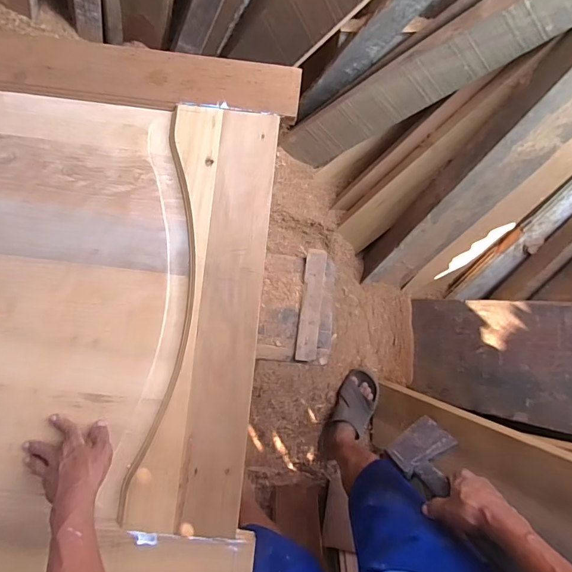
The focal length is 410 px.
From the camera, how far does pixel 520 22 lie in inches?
25.33

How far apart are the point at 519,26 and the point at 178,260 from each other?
68.2 centimetres

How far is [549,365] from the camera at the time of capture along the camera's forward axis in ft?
3.009

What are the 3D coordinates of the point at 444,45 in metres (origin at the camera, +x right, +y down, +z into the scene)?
(0.280, -0.426, 0.708)

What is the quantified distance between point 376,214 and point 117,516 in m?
0.846

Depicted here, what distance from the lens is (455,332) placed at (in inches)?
43.40

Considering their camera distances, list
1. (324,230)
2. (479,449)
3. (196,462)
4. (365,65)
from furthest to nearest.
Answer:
(324,230), (479,449), (365,65), (196,462)

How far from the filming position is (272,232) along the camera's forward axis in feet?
3.688

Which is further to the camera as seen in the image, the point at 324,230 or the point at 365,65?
the point at 324,230

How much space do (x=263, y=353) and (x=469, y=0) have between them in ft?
2.291

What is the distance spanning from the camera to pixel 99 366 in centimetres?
69.2

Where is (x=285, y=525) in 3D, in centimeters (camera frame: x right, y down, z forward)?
(-0.2, 67.4, 121.1)

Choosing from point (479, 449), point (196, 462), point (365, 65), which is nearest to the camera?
point (196, 462)

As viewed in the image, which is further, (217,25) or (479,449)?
(479,449)

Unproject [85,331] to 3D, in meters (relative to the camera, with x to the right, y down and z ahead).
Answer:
(-0.334, 0.075, 0.691)

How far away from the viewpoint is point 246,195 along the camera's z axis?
0.708m

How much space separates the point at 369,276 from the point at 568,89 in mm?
641

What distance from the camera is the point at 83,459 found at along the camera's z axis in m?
0.592

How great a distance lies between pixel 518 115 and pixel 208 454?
0.789 m

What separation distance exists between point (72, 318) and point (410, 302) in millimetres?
899

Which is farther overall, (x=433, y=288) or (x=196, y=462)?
(x=433, y=288)

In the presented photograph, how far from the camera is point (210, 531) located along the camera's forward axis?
674 millimetres

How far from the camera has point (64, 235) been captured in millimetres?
694
